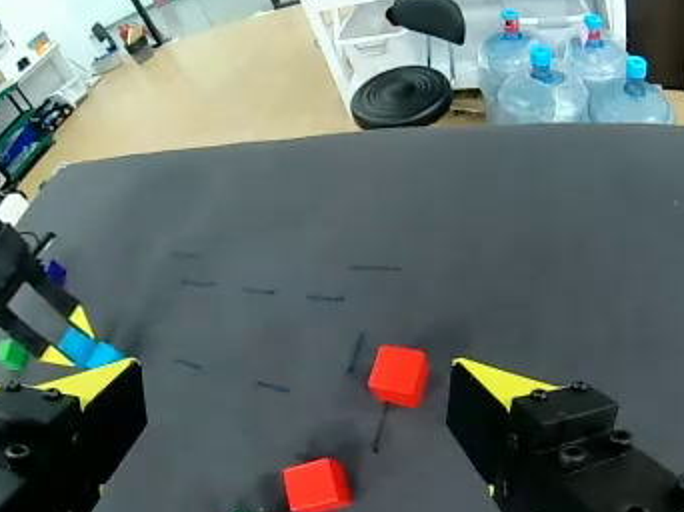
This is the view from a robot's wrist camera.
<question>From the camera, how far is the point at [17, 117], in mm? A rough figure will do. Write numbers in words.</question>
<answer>three thousand two hundred six millimetres</answer>
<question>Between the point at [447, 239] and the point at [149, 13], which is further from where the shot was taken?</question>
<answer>the point at [149, 13]</answer>
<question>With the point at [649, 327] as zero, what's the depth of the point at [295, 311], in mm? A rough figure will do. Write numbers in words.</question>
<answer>one hundred fifteen millimetres</answer>
